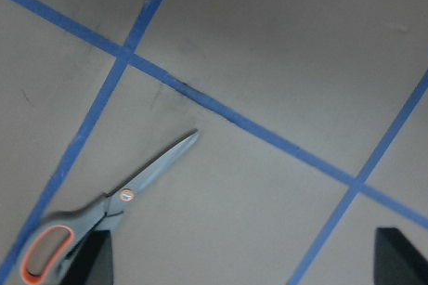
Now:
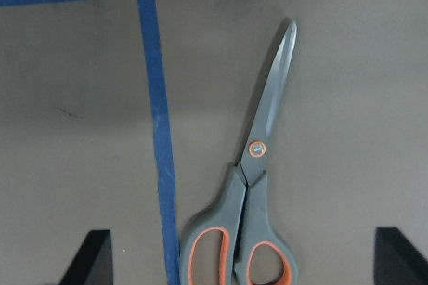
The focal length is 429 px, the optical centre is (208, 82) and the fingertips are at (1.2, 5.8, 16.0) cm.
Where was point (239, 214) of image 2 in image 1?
[88, 229]
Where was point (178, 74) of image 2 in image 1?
[109, 118]
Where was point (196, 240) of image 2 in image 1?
[49, 228]
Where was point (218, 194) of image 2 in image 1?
[84, 207]
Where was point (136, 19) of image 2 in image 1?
[107, 71]
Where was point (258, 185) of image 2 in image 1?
[113, 218]
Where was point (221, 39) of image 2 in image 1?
[149, 115]
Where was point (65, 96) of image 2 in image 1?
[33, 87]
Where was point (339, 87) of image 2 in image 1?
[201, 189]
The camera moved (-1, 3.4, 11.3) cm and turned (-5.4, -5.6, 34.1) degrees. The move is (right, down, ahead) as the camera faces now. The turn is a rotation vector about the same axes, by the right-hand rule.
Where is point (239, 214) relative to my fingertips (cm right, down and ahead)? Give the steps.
In image 1: (88, 229)
Lens distortion: small
Corrected for the turn = (88, 229) rotated by (5.4, 5.6, -34.1) degrees = (219, 214)
Shift in x = 219 - 239 = -20 px
Pixels from centre = 219 - 208 = 11 px
Depth = (focal length · move right - pixels from centre · move ahead) / shift = (429 · (-1) - 11 · 11.3) / (-20) = (-429 - 124.3) / (-20) = -553.3 / (-20) = 27.7 cm
Right of the camera = (x - centre x) · depth / focal length = (239 - 208) · 27.7 / 429 = 2.0 cm
Down from the camera = (y - centre y) · depth / focal length = (214 - 82) · 27.7 / 429 = 8.5 cm
From the fingertips = (right, down, depth) - fingertips = (2.0, 8.5, 27.7) - (1.2, 5.8, 16.0) = (0.8, 2.7, 11.7) cm
If I closed now, would that point be between the fingertips? no
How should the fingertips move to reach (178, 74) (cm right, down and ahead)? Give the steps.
In image 1: (109, 118)
Lens distortion: small
Corrected for the turn = (109, 118) rotated by (5.4, 5.6, -34.1) degrees = (175, 116)
Shift in y = 116 - 74 = 42 px
Pixels from centre = 116 - 82 = 34 px
Depth = (focal length · move down - pixels from centre · move ahead) / shift = (429 · 3.4 - 34 · 11.3) / 42 = (1458.6 - 384.2) / 42 = 1074.4 / 42 = 25.6 cm
Right of the camera = (x - centre x) · depth / focal length = (178 - 208) · 25.6 / 429 = -1.8 cm
Down from the camera = (y - centre y) · depth / focal length = (74 - 82) · 25.6 / 429 = -0.5 cm
From the fingertips = (right, down, depth) - fingertips = (-1.8, -0.5, 25.6) - (1.2, 5.8, 16.0) = (-3.0, -6.3, 9.6) cm
If I closed now, would that point be between the fingertips? no
